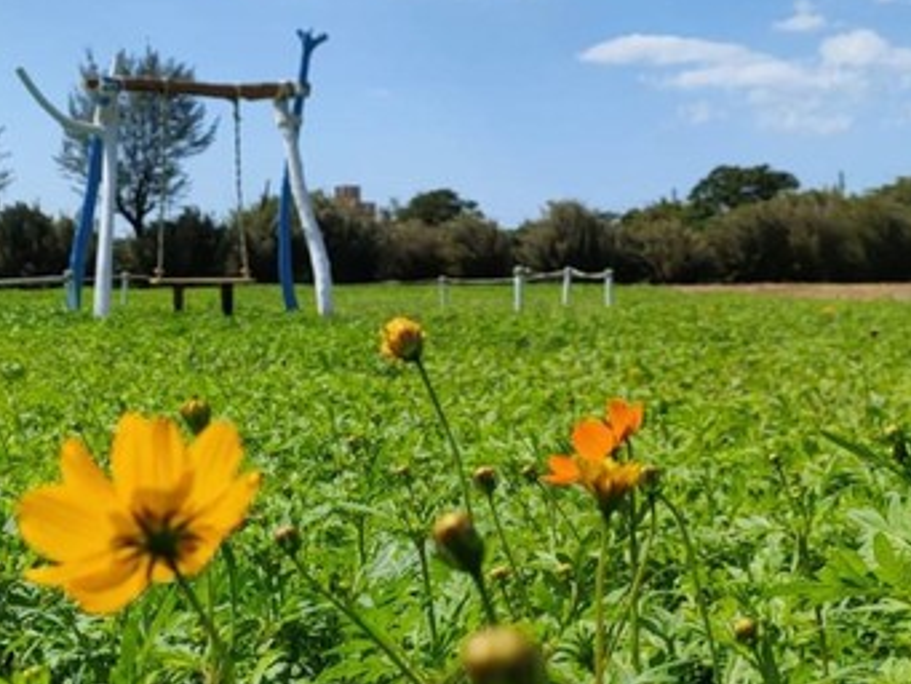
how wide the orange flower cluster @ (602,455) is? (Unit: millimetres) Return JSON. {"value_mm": 42}
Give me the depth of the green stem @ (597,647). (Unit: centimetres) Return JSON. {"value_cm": 69.8}
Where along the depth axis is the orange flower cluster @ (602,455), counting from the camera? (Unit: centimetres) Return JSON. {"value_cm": 74.5}
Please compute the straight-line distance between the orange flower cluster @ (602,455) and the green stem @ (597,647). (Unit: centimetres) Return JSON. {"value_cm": 9.0}
